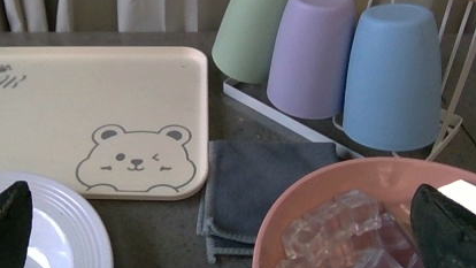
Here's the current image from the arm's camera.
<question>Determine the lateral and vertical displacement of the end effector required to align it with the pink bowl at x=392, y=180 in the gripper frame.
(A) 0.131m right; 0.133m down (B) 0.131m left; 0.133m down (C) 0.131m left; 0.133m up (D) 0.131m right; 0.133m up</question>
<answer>A</answer>
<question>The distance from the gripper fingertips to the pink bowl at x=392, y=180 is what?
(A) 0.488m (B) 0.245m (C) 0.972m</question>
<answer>B</answer>
